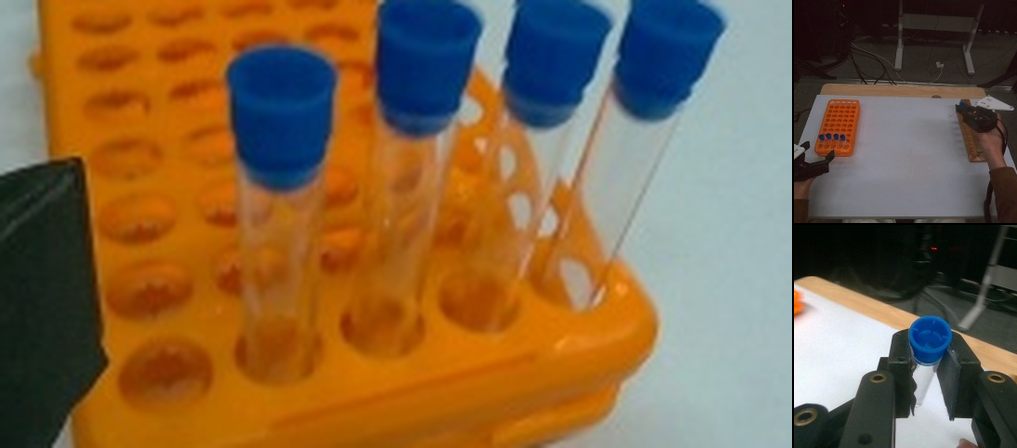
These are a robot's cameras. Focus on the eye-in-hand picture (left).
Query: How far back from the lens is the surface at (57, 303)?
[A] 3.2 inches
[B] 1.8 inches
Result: [A]
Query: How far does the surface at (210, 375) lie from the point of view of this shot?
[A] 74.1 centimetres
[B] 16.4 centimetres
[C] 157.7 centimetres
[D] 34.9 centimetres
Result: [B]
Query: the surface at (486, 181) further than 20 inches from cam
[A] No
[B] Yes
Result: [A]
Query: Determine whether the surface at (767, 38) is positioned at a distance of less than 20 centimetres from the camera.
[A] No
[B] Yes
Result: [A]
